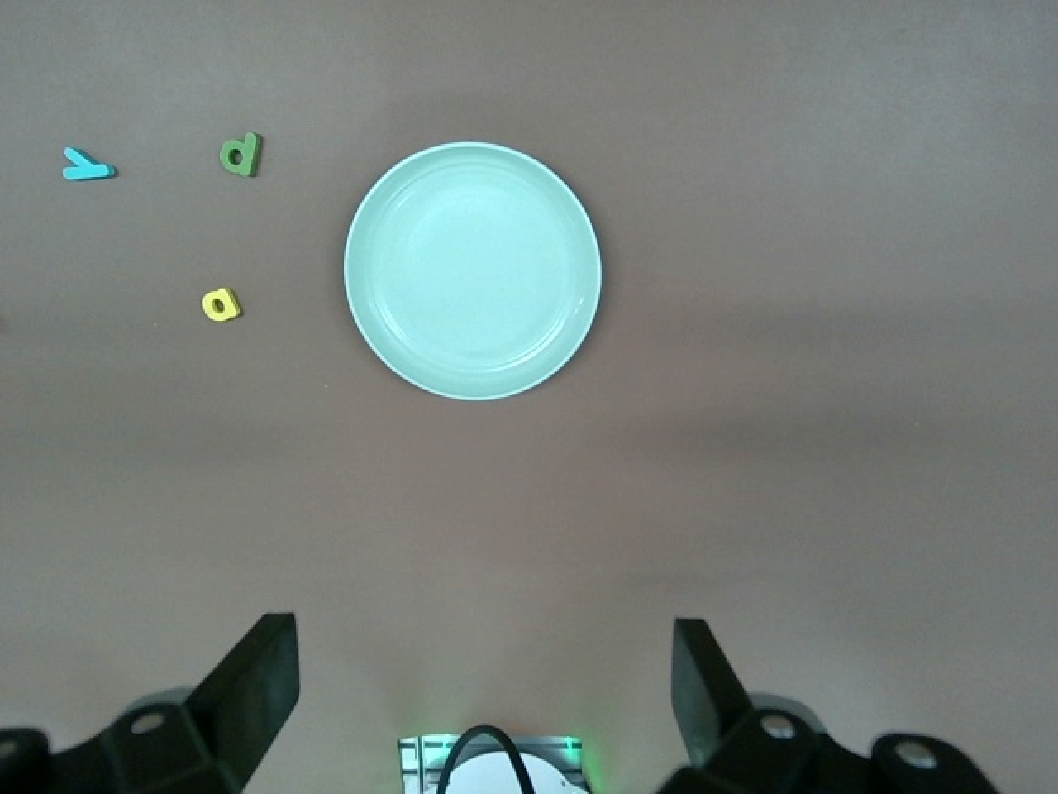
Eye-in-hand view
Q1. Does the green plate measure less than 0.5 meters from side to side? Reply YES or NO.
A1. YES

